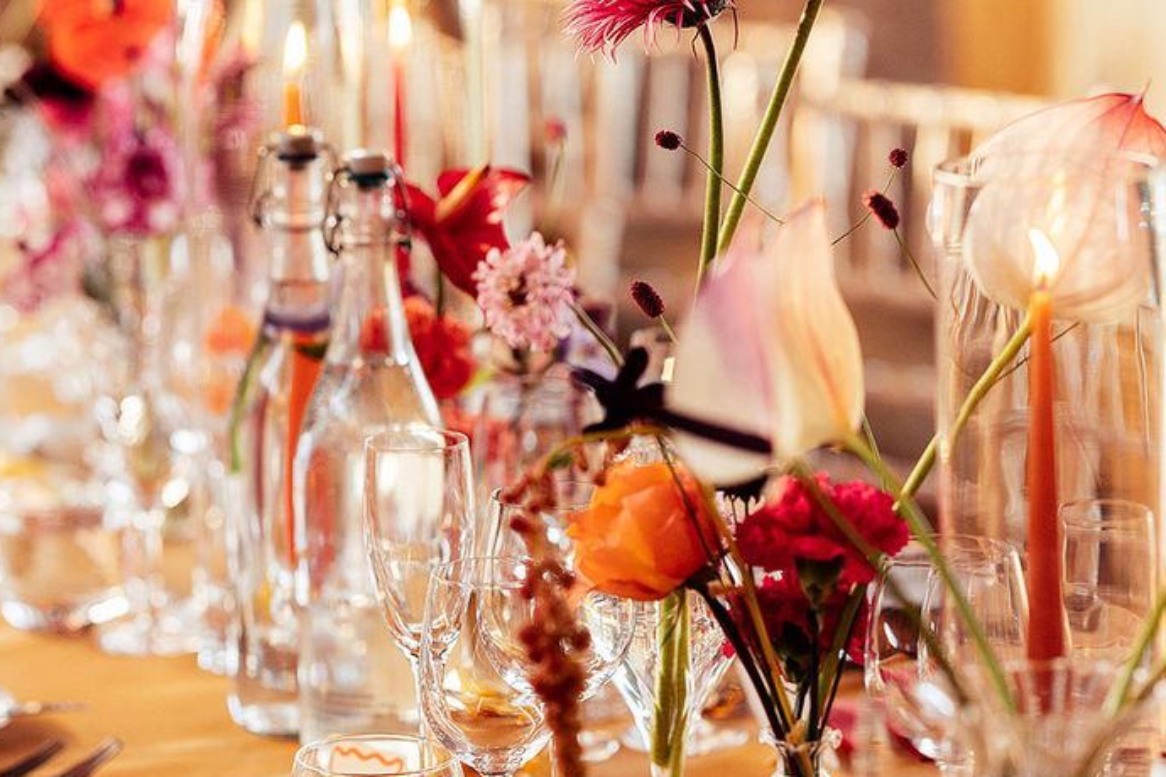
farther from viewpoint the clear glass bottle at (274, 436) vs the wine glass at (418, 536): The clear glass bottle.
